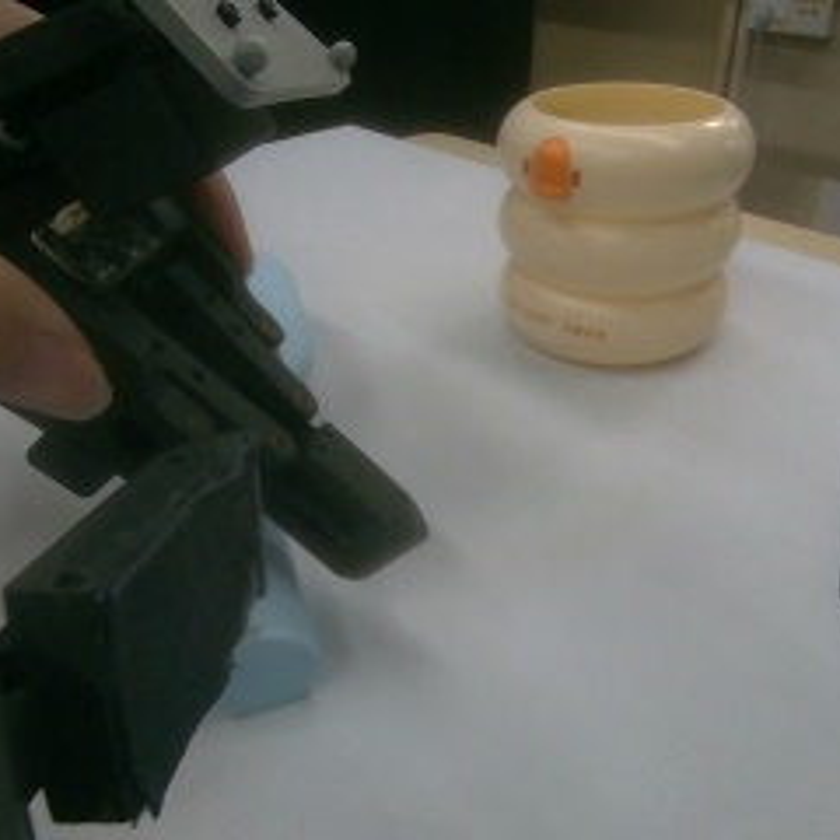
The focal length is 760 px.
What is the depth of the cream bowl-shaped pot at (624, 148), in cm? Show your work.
Physical size ≈ 9.8 cm
Opposite edges: (498, 142), (749, 159)
Apparent size = √((749 - 498)² + (159 - 142)²) = 252 px
Distance from the camera = focal length × physical size / apparent size = 760 × 9.8 / 252 = 29.6 cm
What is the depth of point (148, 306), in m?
0.180
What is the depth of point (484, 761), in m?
0.183
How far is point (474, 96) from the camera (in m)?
1.290
